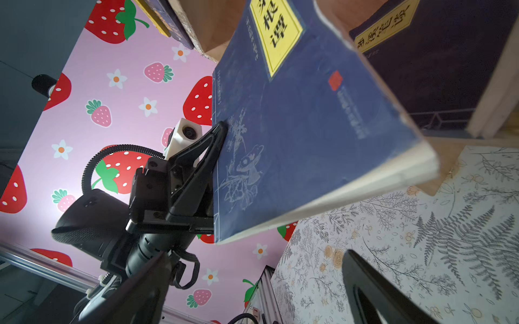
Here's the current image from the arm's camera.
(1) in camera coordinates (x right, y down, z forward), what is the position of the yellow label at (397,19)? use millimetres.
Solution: (131, -121, 168)
